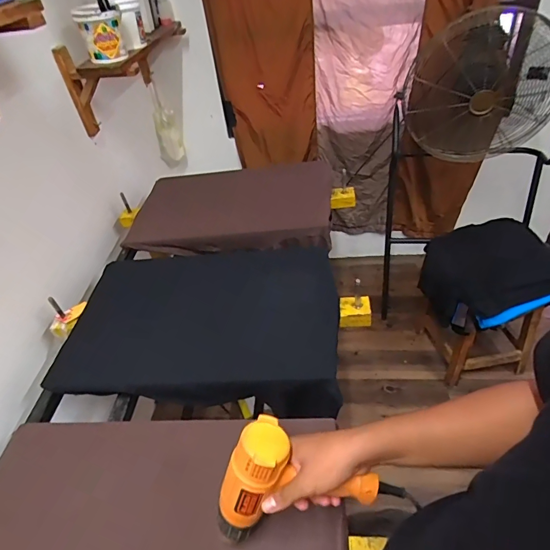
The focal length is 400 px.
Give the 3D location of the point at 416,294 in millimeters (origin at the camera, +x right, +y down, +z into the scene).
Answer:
(726, 102, 2047)

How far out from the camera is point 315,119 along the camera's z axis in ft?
6.00

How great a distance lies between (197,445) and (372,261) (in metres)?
1.75

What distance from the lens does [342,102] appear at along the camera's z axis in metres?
1.79

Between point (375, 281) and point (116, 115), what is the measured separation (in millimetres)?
1432

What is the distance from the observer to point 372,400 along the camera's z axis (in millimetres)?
1697

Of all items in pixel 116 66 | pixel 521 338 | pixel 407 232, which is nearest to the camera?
pixel 116 66

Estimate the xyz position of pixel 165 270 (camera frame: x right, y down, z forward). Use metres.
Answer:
(-0.302, -0.013, 1.098)

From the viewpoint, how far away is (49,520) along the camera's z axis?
0.60 meters

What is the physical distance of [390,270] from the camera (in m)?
2.21

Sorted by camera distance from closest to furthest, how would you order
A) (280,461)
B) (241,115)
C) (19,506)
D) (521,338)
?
(280,461) < (19,506) < (521,338) < (241,115)

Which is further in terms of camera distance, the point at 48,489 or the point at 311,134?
the point at 311,134

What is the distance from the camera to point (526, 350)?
163.0 cm

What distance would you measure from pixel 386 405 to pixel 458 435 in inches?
49.86

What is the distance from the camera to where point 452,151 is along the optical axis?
161.3 cm

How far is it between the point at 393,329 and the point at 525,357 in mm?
541

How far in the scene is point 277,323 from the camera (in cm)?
100.5

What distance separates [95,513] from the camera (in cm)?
62.5

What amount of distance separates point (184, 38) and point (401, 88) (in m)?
0.88

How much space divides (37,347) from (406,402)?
4.469ft

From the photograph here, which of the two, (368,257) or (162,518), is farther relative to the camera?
(368,257)

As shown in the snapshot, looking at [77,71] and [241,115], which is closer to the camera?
[77,71]

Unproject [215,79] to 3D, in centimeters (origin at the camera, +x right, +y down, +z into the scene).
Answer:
(-25.6, -84.0, 171.2)
